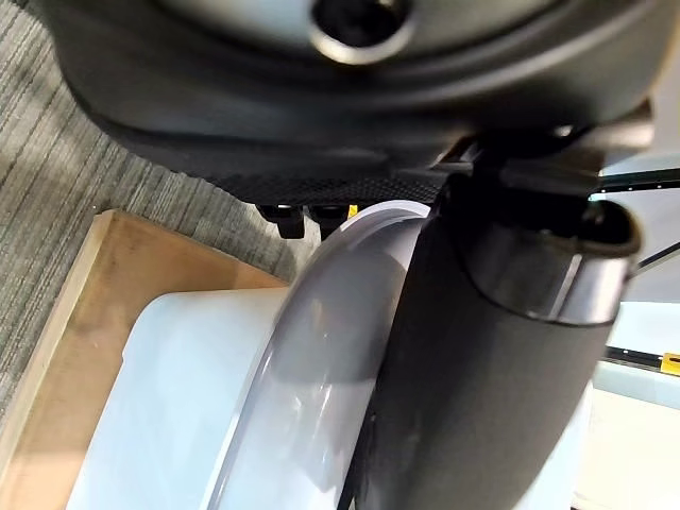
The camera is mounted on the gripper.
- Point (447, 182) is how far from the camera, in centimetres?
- 6.7 cm
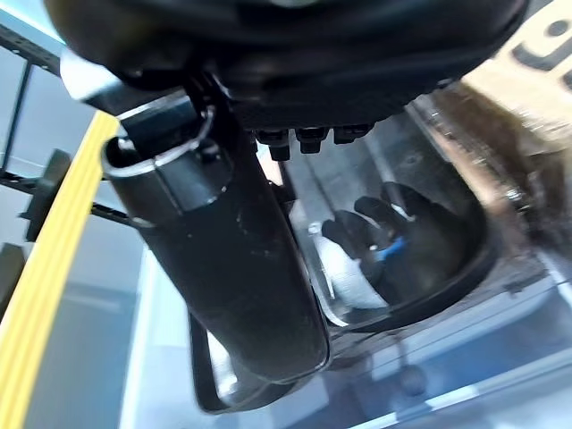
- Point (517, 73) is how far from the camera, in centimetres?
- 13.3 cm
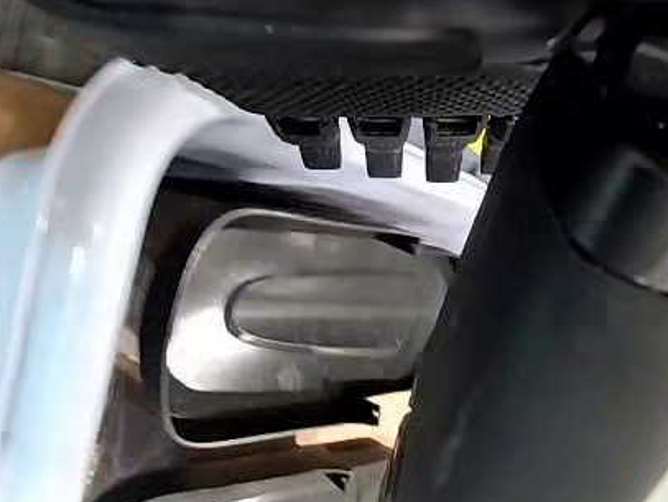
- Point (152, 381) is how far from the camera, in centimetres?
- 31.4 cm
